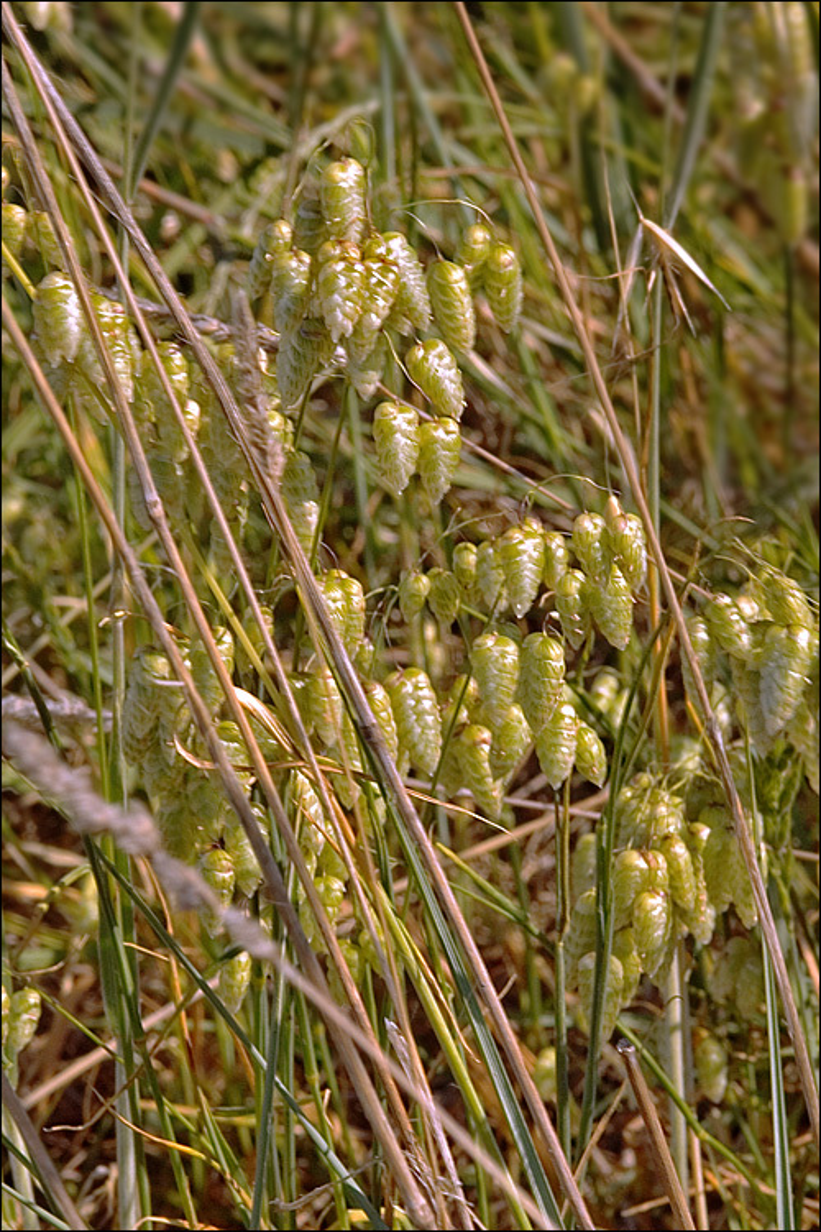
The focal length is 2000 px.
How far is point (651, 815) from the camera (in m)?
0.31
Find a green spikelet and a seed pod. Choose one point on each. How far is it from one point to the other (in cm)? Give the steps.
Green spikelet: at (416, 717), depth ≈ 30.2 cm
Seed pod: at (784, 672), depth ≈ 29.9 cm
Gap in the image plane ≈ 5.5 cm
Depth gap = 30.2 - 29.9 = 0.3 cm
Straight-line distance = √(gap in the image plane² + depth gap²) = √(5.5² + 0.3²) = 5.5 cm
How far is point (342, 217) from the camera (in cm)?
28.4
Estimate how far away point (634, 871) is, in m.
0.30
